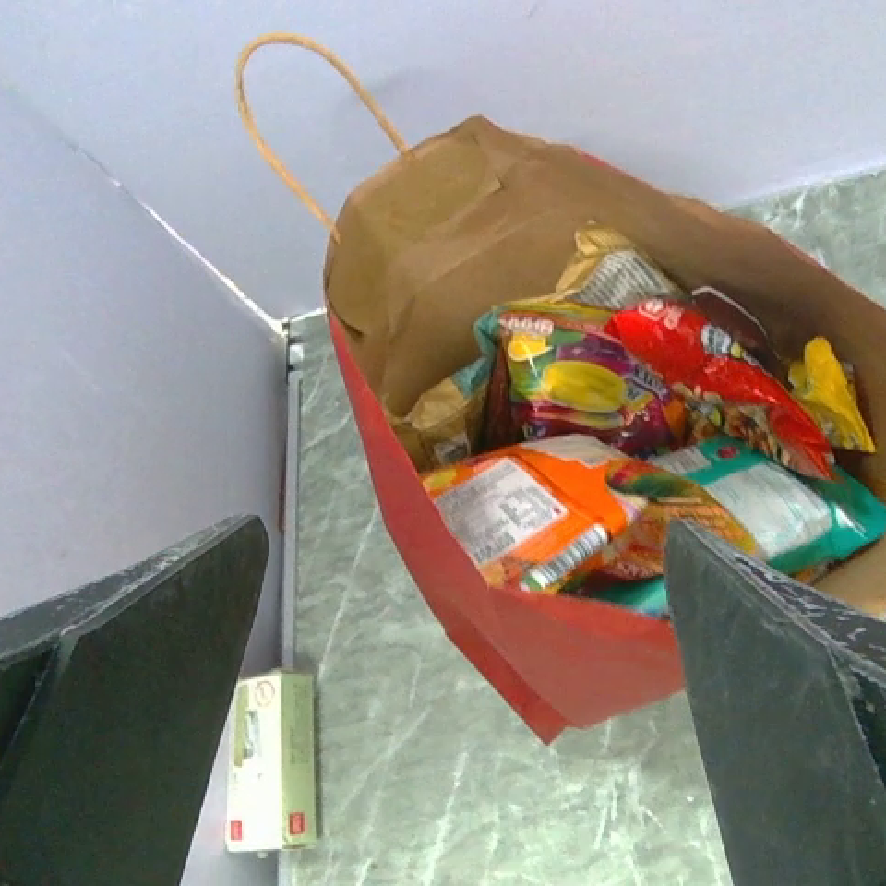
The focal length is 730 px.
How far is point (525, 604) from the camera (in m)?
0.254
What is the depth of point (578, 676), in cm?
30.7
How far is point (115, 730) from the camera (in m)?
0.096
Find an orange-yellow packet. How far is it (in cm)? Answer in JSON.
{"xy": [532, 508], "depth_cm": 33.6}
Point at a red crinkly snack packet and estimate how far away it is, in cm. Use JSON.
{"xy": [696, 355], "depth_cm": 33.1}
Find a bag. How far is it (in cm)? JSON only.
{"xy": [462, 229], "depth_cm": 44.4}
